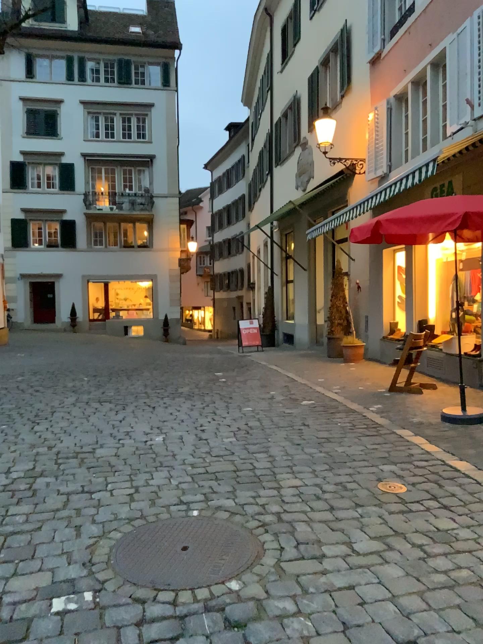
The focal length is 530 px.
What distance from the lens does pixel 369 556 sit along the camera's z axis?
2625 mm

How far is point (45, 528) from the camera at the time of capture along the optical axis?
2.91 meters

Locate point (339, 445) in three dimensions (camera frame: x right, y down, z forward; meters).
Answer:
(0.83, 1.08, 4.45)

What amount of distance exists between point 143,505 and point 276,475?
983 millimetres

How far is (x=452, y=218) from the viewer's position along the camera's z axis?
4484mm

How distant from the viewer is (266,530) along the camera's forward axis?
2863 mm

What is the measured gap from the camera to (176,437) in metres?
4.68

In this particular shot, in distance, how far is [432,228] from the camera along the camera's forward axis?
4680 mm

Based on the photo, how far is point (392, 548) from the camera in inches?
106

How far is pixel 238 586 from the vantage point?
2.34 meters

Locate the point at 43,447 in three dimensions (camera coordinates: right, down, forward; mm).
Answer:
(-1608, 1081, 4352)

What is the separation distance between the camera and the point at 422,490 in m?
3.46

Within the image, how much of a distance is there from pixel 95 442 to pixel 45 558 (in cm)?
193

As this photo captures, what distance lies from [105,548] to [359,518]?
4.59 ft

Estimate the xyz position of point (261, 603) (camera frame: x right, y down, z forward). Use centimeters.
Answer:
(9, 120, 222)

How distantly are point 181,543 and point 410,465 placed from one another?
1973 mm
